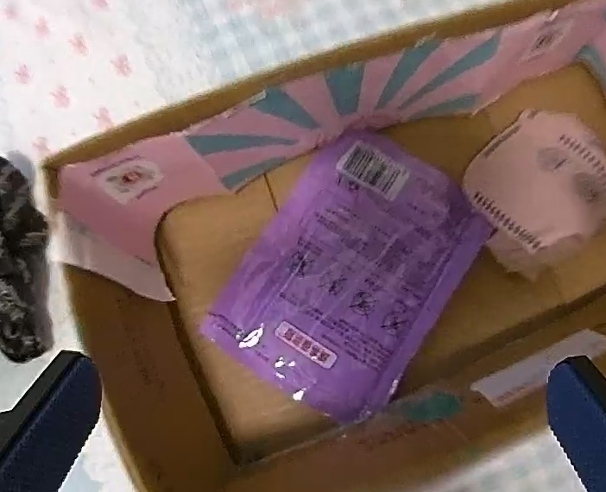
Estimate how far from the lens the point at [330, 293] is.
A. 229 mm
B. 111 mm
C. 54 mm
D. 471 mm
A.
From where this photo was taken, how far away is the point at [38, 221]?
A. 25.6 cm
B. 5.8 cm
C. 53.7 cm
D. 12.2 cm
A.
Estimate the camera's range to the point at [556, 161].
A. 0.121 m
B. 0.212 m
B.
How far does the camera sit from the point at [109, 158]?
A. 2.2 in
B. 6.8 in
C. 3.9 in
B.
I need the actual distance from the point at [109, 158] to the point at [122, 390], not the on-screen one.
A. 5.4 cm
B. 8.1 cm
B.
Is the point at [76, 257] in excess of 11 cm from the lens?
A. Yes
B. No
A.
